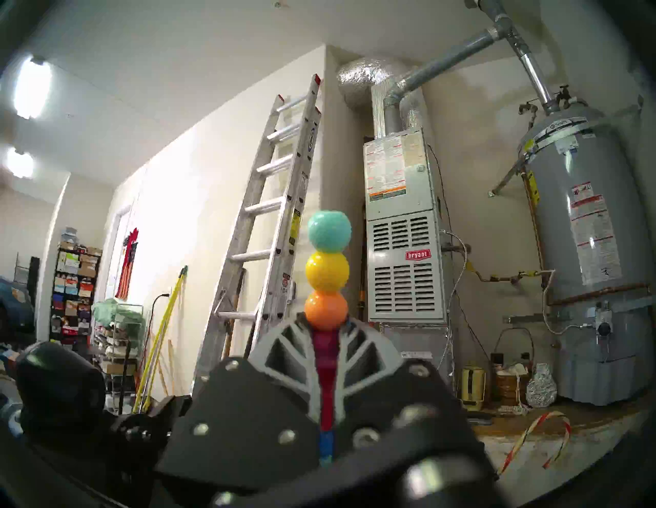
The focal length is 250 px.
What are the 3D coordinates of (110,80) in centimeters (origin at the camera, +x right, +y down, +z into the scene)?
(-221.9, -174.6, 200.5)

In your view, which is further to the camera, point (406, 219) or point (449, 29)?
point (449, 29)

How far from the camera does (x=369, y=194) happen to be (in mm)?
1360

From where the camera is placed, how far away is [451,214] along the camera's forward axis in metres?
1.819

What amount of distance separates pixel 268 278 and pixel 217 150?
69.49 inches

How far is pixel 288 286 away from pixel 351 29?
2073mm

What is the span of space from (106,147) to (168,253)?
227.8cm

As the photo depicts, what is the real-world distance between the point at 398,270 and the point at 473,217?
0.972 meters

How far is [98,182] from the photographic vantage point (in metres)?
3.798

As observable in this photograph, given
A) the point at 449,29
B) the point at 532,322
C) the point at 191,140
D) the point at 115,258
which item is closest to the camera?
the point at 532,322

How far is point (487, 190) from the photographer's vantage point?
171.9 centimetres

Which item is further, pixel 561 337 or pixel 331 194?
pixel 331 194

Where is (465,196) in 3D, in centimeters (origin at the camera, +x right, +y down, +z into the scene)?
(106.6, -39.2, 179.4)

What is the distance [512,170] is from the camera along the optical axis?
1400mm

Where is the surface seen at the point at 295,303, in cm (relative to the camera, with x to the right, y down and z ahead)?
(-16.6, 31.0, 140.5)

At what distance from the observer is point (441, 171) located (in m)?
1.939

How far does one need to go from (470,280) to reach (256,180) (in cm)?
158.2

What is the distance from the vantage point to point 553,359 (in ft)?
3.350

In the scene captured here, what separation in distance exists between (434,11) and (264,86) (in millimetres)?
1567

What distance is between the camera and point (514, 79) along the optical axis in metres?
1.745

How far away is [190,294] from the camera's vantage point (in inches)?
77.61

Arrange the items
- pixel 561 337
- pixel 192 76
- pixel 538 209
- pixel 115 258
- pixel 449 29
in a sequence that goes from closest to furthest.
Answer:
pixel 561 337
pixel 538 209
pixel 449 29
pixel 192 76
pixel 115 258

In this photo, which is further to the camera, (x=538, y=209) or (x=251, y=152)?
(x=251, y=152)
